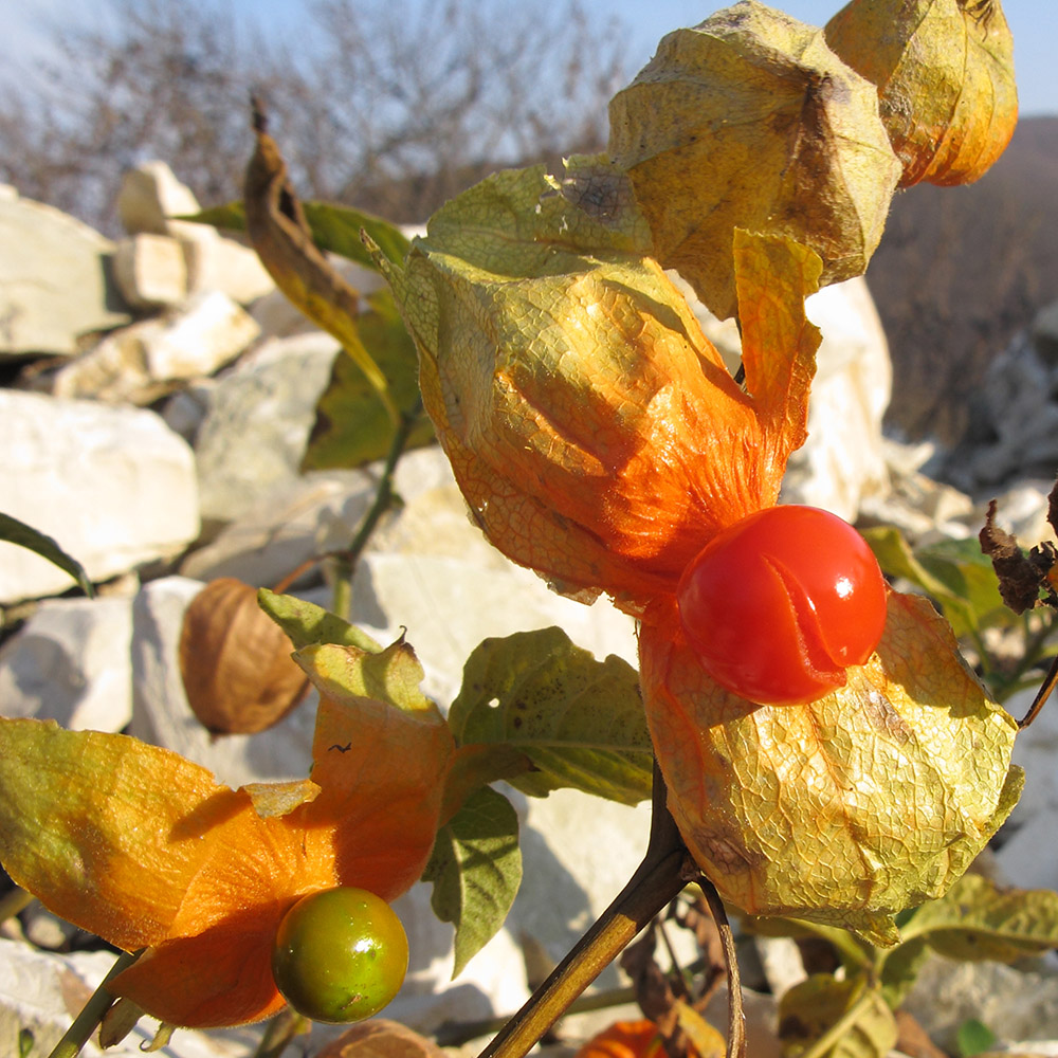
Query: camera to the shriveled brown leaf @ <303, 256> distance pls
A) 17 centimeters
B) 12 centimeters
C) 8 centimeters
D) 26 centimeters
Result: A
Query: If I'm looking through this camera, how far away is point <761, 183>?
A) 13 centimeters
B) 8 centimeters
C) 20 centimeters
D) 31 centimeters
Result: A
Query: Estimate how far from the lens the sunlit husk @ <595, 394> is.
A) 6 centimeters
B) 12 centimeters
C) 3 centimeters
D) 1 centimeter
Result: B
Query: Report the depth value at the green leaf @ <324, 229>.
A) 5 centimeters
B) 9 centimeters
C) 19 centimeters
Result: C
Query: depth from camera for the ripe red fruit @ <784, 604>
A) 52 centimeters
B) 11 centimeters
C) 24 centimeters
D) 5 centimeters
Result: B
Query: What is the distance between the camera and point <821, 194>?
A) 26 centimeters
B) 117 centimeters
C) 55 centimeters
D) 12 centimeters
Result: D
